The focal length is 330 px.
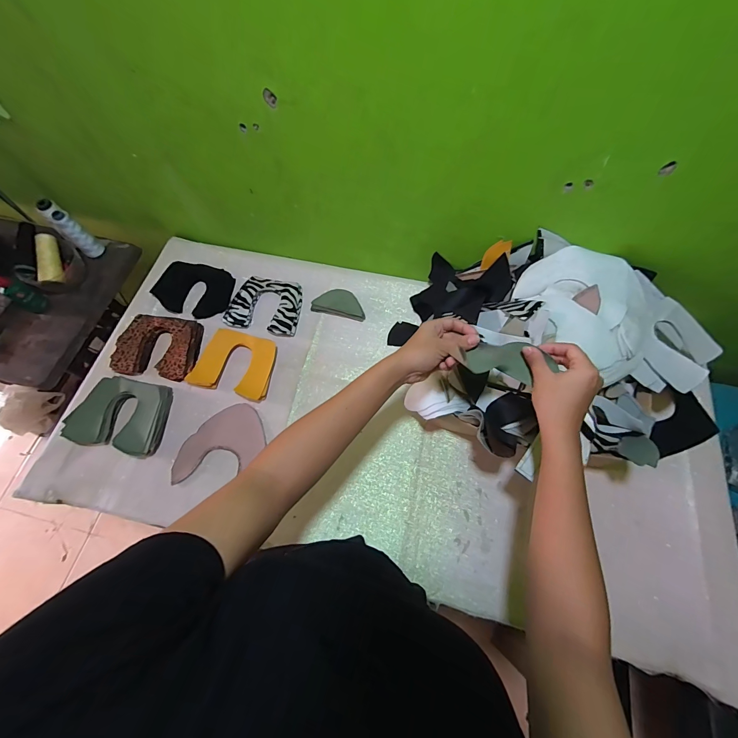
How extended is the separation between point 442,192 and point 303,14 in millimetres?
288

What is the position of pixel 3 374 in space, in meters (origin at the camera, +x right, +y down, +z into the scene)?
(-0.794, 0.012, 0.725)

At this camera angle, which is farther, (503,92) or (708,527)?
(708,527)

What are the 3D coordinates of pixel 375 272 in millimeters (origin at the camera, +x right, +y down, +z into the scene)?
(15, -224, 776)

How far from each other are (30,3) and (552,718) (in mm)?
1040

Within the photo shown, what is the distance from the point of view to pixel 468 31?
0.378 m

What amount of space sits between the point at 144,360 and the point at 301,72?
58.6cm

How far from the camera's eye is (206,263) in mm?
787

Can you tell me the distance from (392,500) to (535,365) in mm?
334

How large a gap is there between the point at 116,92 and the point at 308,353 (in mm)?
541

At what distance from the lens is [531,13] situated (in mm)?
354

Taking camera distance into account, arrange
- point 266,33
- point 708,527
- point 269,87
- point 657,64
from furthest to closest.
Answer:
1. point 708,527
2. point 269,87
3. point 266,33
4. point 657,64

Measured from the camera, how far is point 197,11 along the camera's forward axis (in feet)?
1.360

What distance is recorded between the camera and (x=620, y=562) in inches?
21.41

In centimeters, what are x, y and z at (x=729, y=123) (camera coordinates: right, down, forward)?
(42.6, -29.0, 39.4)

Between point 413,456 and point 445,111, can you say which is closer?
point 445,111

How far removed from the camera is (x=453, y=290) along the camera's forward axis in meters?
0.672

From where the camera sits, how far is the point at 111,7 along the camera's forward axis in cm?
43.3

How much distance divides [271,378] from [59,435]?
384mm

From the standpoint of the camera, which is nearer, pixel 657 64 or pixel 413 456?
pixel 657 64

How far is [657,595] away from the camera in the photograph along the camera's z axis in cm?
51.6

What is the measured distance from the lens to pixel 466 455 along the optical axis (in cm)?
61.0

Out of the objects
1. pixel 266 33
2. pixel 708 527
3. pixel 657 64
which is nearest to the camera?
pixel 657 64
